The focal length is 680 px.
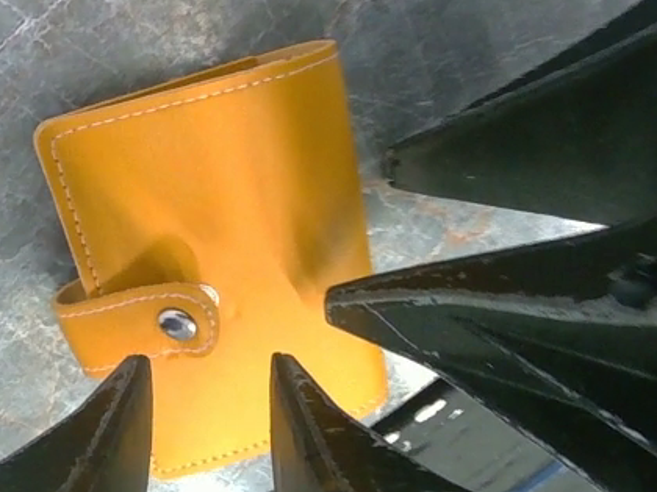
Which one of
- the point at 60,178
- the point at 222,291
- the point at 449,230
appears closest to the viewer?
the point at 60,178

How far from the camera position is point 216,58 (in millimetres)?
166

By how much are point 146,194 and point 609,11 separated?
5.57 inches

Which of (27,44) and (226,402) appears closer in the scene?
(27,44)

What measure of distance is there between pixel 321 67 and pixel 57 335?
0.318 ft

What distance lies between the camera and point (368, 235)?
0.201 m

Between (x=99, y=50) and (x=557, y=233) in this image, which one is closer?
(x=99, y=50)

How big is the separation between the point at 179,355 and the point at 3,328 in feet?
0.157

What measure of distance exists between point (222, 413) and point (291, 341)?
2.8 centimetres

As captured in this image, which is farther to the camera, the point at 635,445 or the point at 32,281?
the point at 32,281

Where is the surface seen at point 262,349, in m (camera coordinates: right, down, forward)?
(-0.018, 0.027, 0.176)

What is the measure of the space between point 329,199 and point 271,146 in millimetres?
23

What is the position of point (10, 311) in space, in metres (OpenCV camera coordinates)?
(-0.083, 0.017, 0.166)

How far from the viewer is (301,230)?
0.168m

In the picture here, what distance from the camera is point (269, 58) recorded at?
16.2 centimetres

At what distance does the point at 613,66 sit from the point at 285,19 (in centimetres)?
7.4

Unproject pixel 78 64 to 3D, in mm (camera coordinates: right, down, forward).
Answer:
(-58, -43, 154)

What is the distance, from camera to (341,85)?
167 mm

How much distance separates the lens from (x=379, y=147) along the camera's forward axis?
0.193 metres

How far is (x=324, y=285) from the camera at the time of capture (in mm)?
177

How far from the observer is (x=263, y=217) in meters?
0.161

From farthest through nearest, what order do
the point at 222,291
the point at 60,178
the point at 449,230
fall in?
the point at 449,230 → the point at 222,291 → the point at 60,178

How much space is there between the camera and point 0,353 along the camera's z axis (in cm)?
16.8
